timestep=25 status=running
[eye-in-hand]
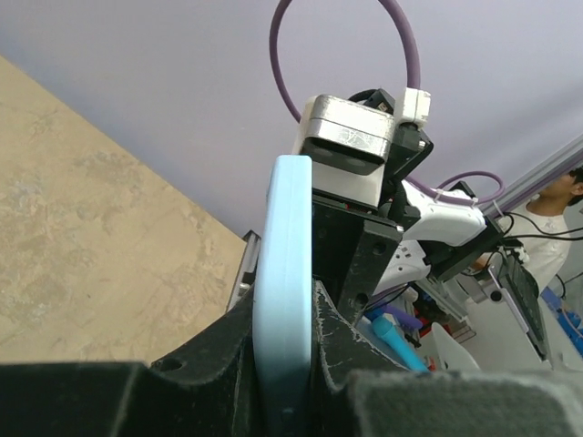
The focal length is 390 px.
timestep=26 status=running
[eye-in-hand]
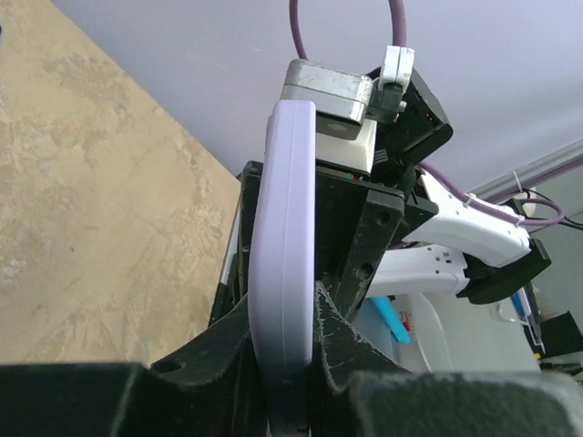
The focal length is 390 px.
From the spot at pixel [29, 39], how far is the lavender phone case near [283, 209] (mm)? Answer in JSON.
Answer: {"value_mm": 567}
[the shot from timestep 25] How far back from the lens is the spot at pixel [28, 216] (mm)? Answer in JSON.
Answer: {"value_mm": 531}
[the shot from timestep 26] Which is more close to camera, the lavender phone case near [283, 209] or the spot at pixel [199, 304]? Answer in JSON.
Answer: {"value": "lavender phone case near [283, 209]"}
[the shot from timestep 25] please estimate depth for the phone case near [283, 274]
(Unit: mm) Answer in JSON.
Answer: {"value_mm": 89}
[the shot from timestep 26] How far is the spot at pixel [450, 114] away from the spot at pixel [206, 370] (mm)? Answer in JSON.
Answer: {"value_mm": 680}
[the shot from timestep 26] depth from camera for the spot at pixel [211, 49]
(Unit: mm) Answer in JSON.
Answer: {"value_mm": 616}
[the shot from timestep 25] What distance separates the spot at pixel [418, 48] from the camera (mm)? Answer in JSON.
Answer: {"value_mm": 643}
